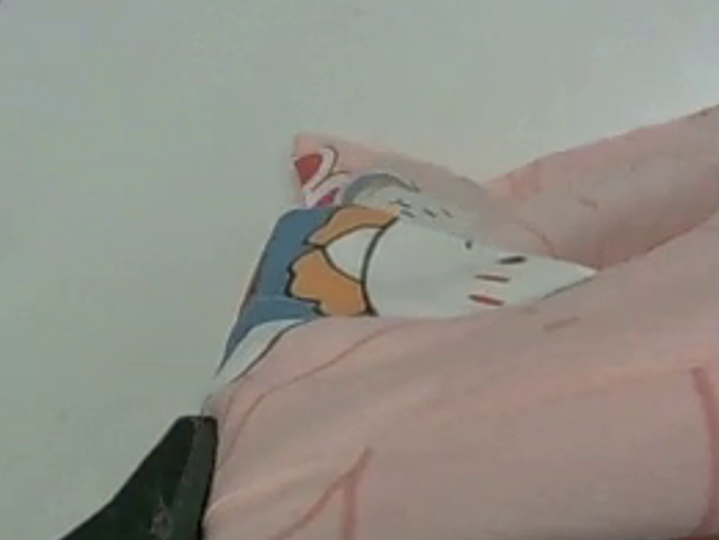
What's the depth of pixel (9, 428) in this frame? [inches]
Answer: about 22.1 in
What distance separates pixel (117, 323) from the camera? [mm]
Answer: about 561 mm
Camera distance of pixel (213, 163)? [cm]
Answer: about 56.9 cm
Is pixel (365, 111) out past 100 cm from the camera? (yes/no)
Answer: no
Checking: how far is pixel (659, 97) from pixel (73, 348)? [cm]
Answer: about 31.7 cm
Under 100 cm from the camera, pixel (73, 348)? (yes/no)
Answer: yes
